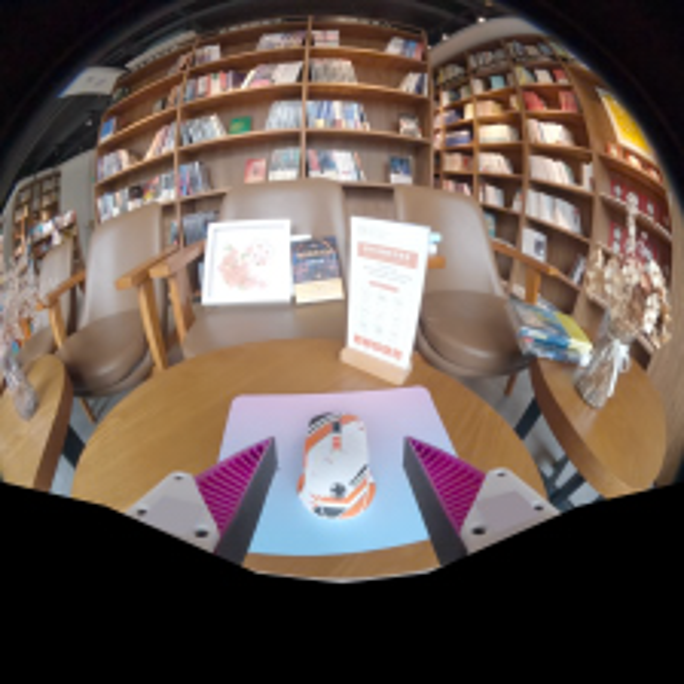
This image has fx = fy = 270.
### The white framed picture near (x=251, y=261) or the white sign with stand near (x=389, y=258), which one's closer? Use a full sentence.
Measured from the camera, the closer of the white sign with stand near (x=389, y=258) and the white framed picture near (x=251, y=261) is the white sign with stand.

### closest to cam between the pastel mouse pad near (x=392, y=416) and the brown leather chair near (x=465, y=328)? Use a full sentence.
Comparing how far the pastel mouse pad near (x=392, y=416) and the brown leather chair near (x=465, y=328) are from the camera, the nearer is the pastel mouse pad.

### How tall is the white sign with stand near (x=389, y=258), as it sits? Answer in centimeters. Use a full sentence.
In this pose, the height of the white sign with stand near (x=389, y=258) is 20.3 cm.

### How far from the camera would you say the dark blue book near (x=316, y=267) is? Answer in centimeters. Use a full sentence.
The dark blue book near (x=316, y=267) sits 81.6 cm from the camera.

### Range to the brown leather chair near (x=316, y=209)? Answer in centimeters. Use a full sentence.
The distance between the camera and the brown leather chair near (x=316, y=209) comes out to 84.2 cm.

